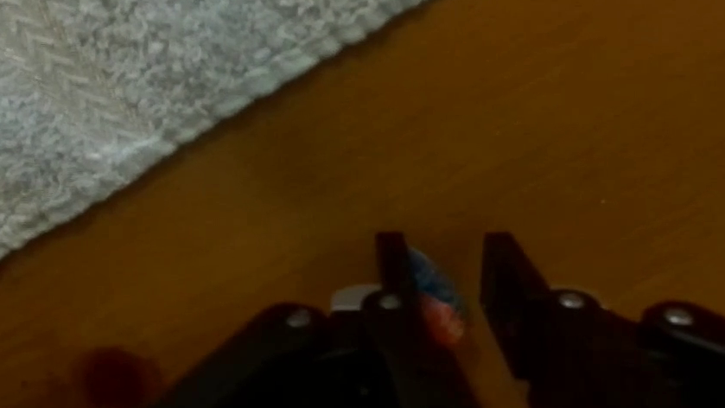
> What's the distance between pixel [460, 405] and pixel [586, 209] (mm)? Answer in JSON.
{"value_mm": 106}
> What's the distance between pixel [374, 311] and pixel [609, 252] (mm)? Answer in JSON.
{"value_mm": 94}
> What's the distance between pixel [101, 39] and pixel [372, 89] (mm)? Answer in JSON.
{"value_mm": 66}
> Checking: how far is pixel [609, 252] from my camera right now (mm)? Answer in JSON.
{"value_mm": 188}
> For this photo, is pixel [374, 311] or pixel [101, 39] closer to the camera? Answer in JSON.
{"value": "pixel [374, 311]"}
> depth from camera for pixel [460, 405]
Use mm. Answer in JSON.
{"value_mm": 91}
